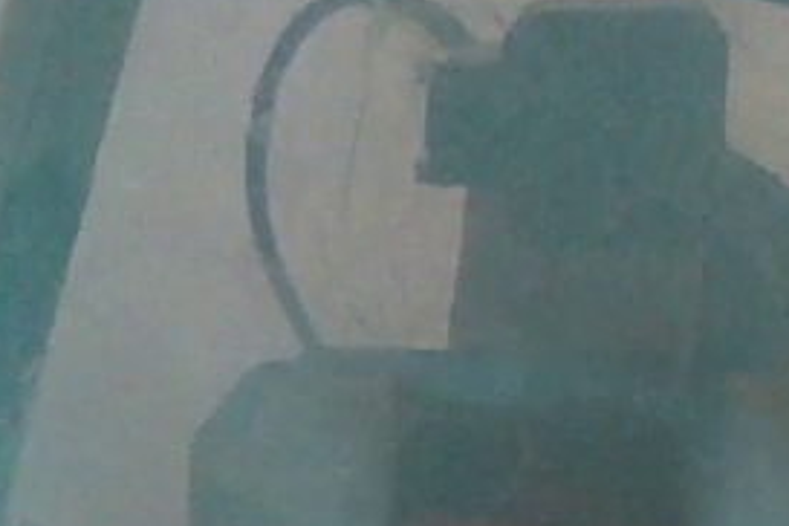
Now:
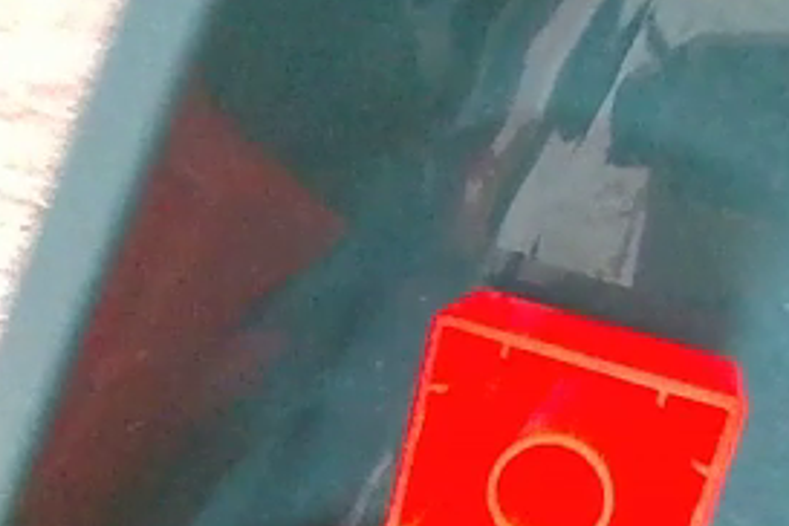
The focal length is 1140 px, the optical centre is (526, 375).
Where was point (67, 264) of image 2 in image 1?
moved
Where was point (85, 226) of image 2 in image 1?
moved
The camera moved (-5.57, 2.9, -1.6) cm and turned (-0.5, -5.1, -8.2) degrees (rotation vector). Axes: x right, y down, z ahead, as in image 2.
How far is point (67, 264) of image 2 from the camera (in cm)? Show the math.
Same point in image 1: it moved, so can't triangulate
Depth: about 7.3 cm
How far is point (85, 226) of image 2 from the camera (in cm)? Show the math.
Same point in image 1: it moved, so can't triangulate
Depth: about 7.3 cm
